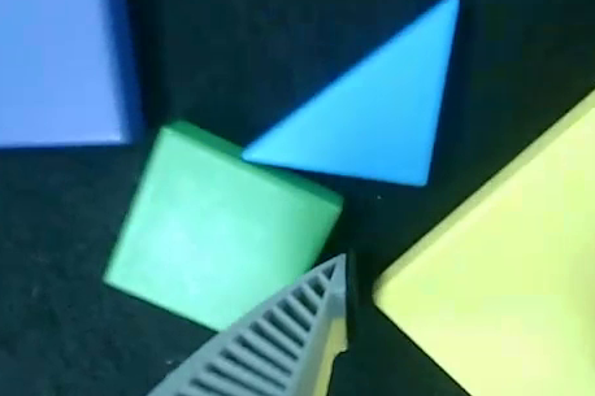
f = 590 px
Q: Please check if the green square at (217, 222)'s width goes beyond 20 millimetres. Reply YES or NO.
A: YES
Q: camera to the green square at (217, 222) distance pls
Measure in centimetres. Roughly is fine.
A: approximately 11 centimetres
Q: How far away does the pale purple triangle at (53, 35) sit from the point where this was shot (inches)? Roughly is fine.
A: approximately 4 inches
